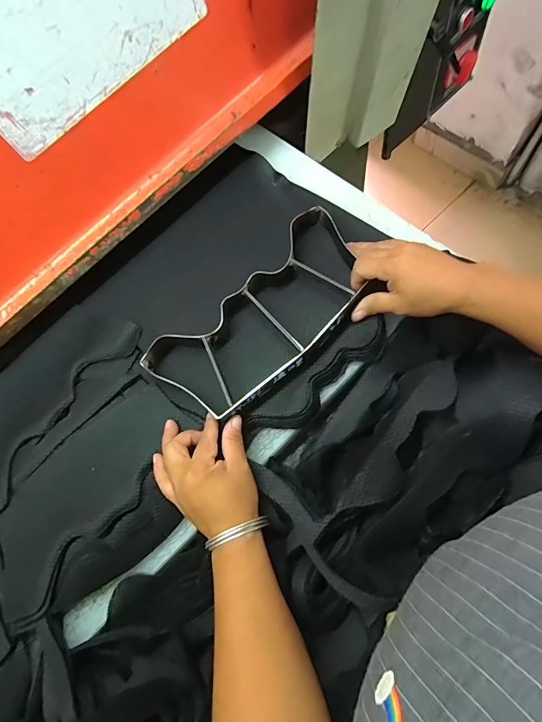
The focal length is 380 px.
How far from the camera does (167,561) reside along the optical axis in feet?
1.347

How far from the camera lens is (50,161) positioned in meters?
0.389

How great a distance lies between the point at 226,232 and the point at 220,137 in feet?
0.380

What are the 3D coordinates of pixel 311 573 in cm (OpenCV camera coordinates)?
(3.8, 20.1, 35.6)

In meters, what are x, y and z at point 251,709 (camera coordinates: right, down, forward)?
(-0.014, 0.256, 0.277)

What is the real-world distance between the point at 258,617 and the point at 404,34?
2.208ft

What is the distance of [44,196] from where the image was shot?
1.319 ft

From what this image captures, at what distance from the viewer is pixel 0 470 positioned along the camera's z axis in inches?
17.39

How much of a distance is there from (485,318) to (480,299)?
0.021 metres

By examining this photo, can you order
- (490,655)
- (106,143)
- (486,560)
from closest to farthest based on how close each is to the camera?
1. (490,655)
2. (486,560)
3. (106,143)

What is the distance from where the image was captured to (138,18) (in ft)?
1.176

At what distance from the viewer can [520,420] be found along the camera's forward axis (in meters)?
0.340

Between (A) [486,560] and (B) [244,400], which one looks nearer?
(A) [486,560]

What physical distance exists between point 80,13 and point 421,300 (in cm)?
40.5

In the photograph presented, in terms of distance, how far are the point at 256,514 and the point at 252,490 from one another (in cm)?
2.4

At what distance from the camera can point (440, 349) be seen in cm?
44.2

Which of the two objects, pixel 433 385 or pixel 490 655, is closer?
pixel 490 655

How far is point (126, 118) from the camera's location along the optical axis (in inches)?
16.32

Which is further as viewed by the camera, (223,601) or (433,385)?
(433,385)

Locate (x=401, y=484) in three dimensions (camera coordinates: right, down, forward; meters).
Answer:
(0.129, 0.122, 0.372)

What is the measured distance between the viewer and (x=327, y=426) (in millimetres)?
450

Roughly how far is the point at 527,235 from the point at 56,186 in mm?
1807

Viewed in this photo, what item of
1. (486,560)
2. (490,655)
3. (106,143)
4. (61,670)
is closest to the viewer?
(490,655)
